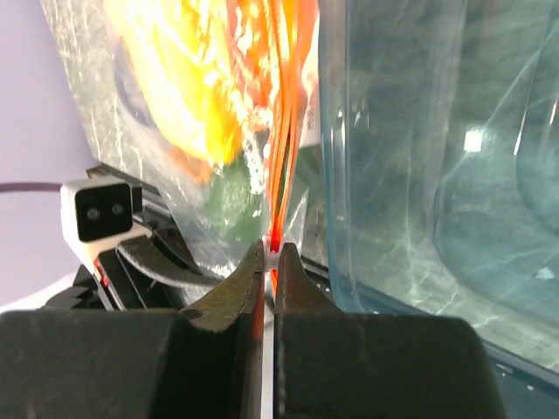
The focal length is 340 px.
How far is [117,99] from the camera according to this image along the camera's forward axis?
0.468 m

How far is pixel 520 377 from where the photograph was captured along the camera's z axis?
0.246 metres

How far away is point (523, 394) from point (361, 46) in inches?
10.77

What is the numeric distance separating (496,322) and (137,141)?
445mm

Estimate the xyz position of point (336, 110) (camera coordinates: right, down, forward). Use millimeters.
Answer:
(38, -73, 256)

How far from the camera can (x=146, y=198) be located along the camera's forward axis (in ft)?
1.766

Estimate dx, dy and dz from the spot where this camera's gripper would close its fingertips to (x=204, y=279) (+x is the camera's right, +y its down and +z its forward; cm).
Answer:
(-4.7, 2.8, 6.9)

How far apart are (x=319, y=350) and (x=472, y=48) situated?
20.8cm

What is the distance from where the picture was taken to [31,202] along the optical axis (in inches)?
23.62

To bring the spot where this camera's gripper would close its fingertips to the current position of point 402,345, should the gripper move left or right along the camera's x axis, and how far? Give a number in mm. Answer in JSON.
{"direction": "right", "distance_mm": 16}

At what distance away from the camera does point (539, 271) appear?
0.209 meters

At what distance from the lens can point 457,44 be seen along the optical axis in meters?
0.188

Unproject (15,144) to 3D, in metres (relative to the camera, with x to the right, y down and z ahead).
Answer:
(-0.445, -0.104, 0.556)

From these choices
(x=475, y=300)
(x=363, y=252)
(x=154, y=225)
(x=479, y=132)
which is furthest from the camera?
(x=154, y=225)

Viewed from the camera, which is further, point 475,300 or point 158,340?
point 475,300

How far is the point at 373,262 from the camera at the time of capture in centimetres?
29.2

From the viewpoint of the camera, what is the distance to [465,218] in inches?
8.87

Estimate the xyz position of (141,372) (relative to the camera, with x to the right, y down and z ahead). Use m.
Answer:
(-0.013, 0.015, 0.030)

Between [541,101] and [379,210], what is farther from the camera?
[379,210]

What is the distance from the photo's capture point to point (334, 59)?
240 millimetres

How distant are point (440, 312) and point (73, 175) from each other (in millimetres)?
656

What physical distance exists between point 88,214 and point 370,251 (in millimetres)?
221

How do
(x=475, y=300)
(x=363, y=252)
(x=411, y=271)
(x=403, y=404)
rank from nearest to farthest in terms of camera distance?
1. (x=403, y=404)
2. (x=475, y=300)
3. (x=411, y=271)
4. (x=363, y=252)

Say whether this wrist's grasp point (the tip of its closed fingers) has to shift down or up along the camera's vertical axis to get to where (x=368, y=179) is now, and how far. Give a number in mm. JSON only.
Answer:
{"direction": "up", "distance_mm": 40}

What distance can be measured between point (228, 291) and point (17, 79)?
64.3 centimetres

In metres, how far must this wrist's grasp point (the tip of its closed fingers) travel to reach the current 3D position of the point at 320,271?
0.204

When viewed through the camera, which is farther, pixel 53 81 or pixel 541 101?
pixel 53 81
